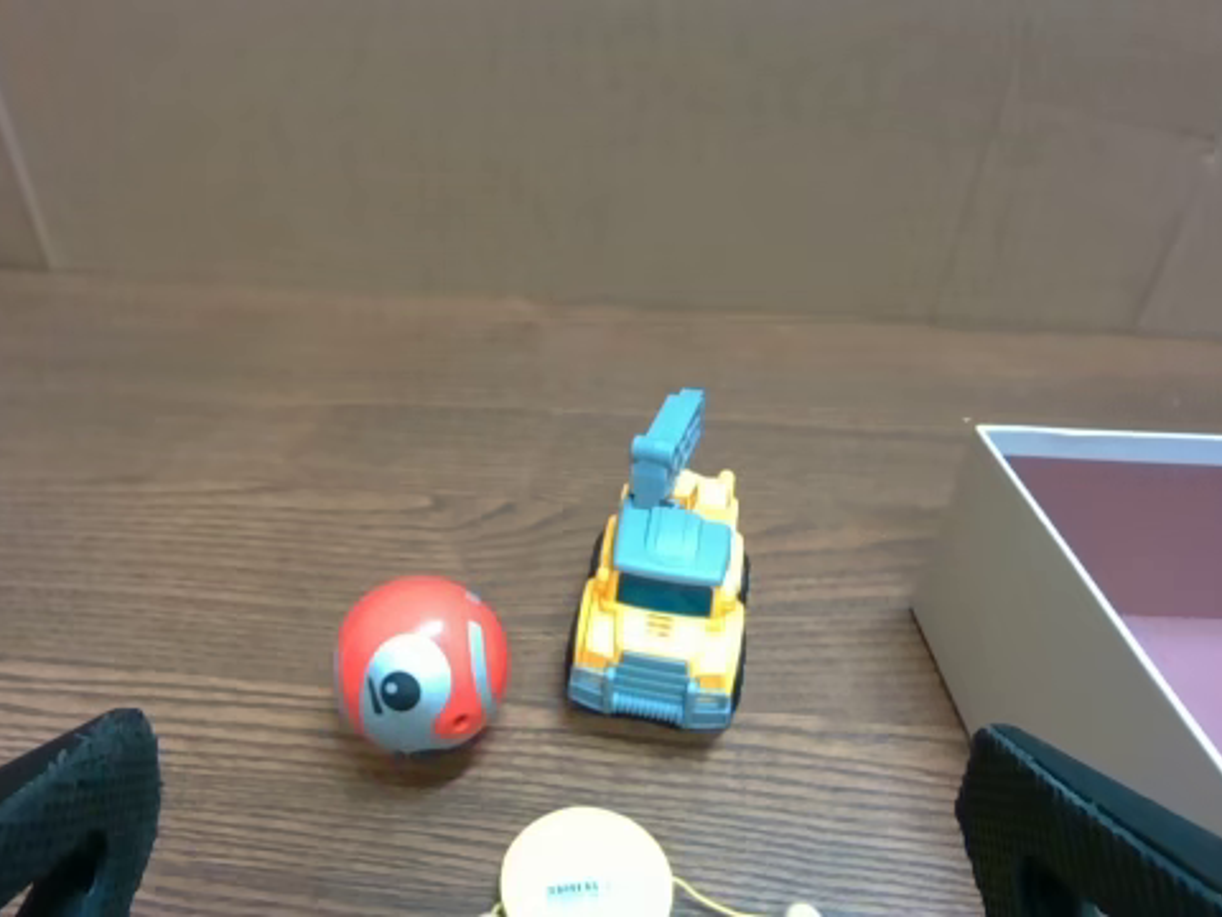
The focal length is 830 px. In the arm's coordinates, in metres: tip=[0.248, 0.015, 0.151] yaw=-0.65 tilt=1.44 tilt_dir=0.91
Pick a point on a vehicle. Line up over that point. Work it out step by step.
Vehicle: at (655, 645)
Going straight down, the gripper lands: below the picture
Gap right in the picture ≈ 0.036 m
Gap up in the picture ≈ 0.135 m
Picture right, in the arm's axes = (cos(yaw), sin(yaw)) = (cos(-0.65), sin(-0.65)) = (0.796, -0.605)
Picture up, in the arm's axes = (-sin(yaw), cos(yaw)) = (0.605, 0.796)
Move = gap right × picture right + gap up × picture up = 0.036 × (0.796, -0.605) + 0.135 × (0.605, 0.796) = (0.110, 0.086) m
New position = tip + move = (0.248, 0.015) + (0.110, 0.086) = (0.358, 0.101) m
Length of the move = √(0.110² + 0.086²) = 0.140 m
Lined up already (within 0.02 m)? 0.140 ≥ 0.02, so no
